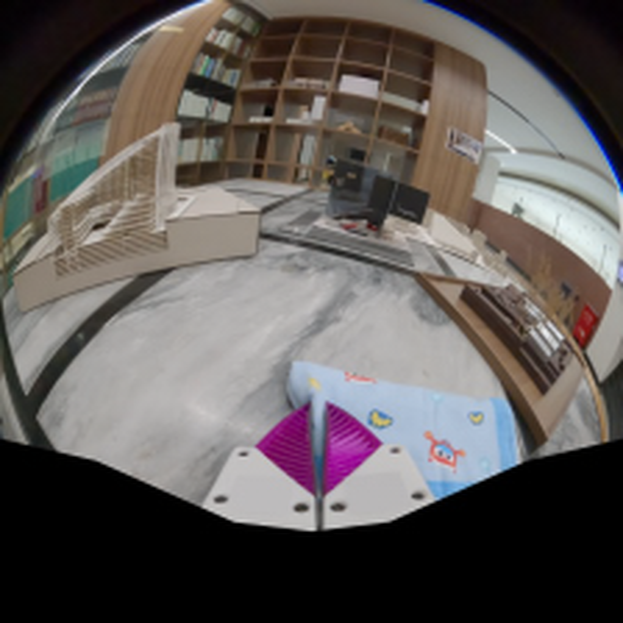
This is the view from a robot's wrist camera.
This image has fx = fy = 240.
* **camera range to the surface at (365, 137) (millimeters):** 2139
* **farther of the surface at (432, 357) and the surface at (404, 226):** surface at (404, 226)
* **the surface at (460, 365) depth value (millimeters):** 291
* **the surface at (290, 349) camera distance (millimeters):** 269
* **the surface at (315, 362) or the surface at (126, 190) nearer camera:** surface at (315, 362)
